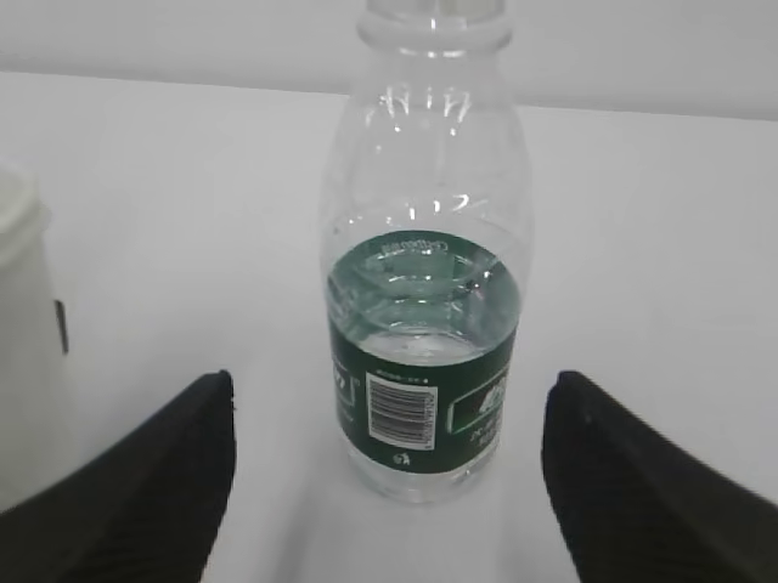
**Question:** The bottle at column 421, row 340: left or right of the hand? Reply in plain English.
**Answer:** I'd say right.

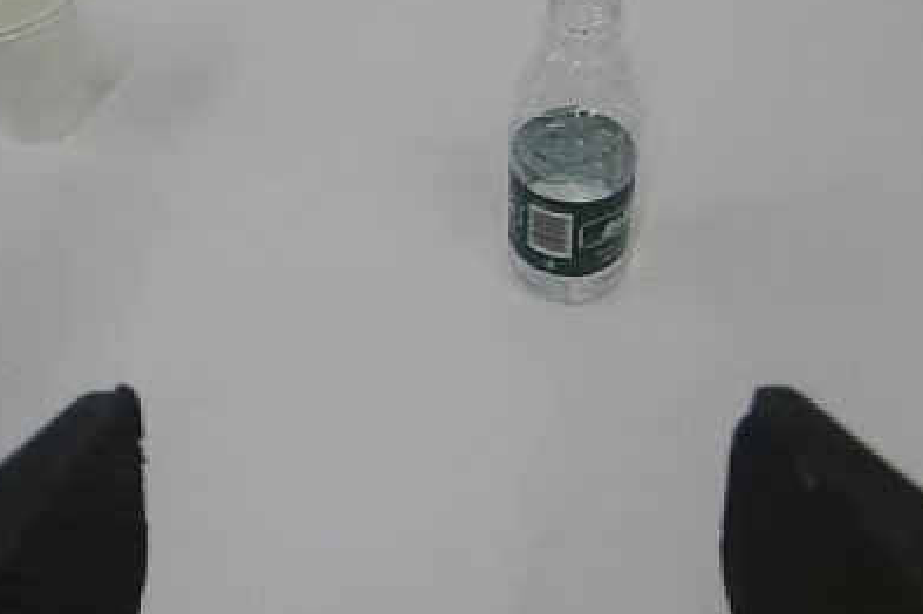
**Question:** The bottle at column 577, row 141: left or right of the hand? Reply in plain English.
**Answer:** I'd say right.

